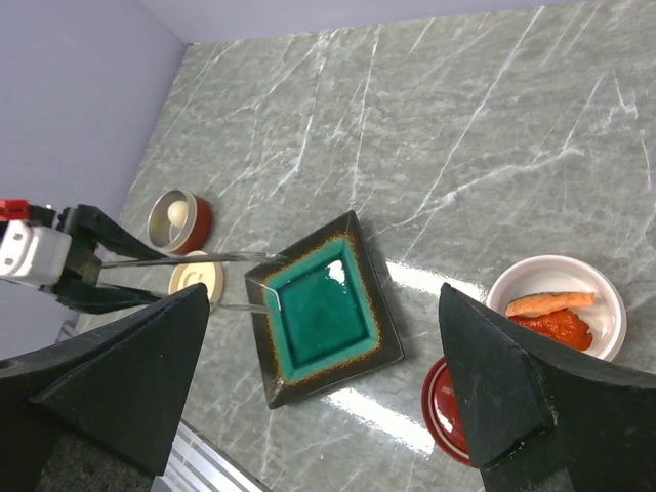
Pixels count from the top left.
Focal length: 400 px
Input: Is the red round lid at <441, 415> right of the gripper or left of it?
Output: right
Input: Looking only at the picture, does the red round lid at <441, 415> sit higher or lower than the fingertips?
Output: lower
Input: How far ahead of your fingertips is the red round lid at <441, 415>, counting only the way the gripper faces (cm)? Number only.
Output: 5
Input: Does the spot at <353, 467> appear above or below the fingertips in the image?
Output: below
